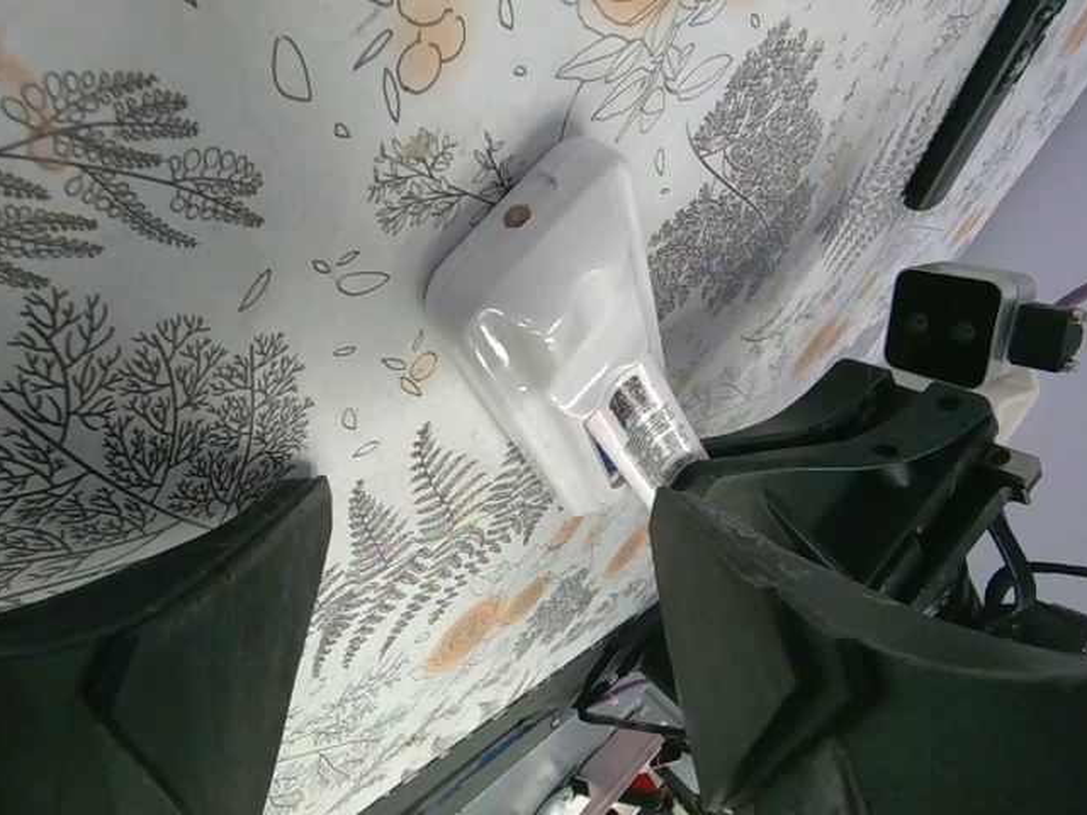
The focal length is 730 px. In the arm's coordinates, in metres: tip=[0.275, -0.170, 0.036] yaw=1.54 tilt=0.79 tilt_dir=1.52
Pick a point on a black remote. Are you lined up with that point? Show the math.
Black remote: pixel (1002, 43)
Where the gripper would land if lowered vertically: (401, 432)
Gap right in the image ≈ 0.333 m
Gap up in the image ≈ -0.014 m, ignoring height (the point only appears above the landing spot because of the viewpoint)
Image right, in the arm's axes = (cos(yaw), sin(yaw)) = (cos(1.54), sin(1.54)) = (0.031, 1.000)
Image up, in the arm's axes = (-sin(yaw), cos(yaw)) = (-1.000, 0.031)
Move = gap right · image right + gap up · image up = 0.333 · (0.031, 1.000) + (-0.014) · (-1.000, 0.031) = (0.024, 0.333) m
New position = tip + move = (0.275, -0.170) + (0.024, 0.333) = (0.299, 0.163) m
Length of the move = √(0.024² + 0.333²) = 0.334 m
Lined up (within 0.02 m)? 0.334 ≥ 0.02, so no
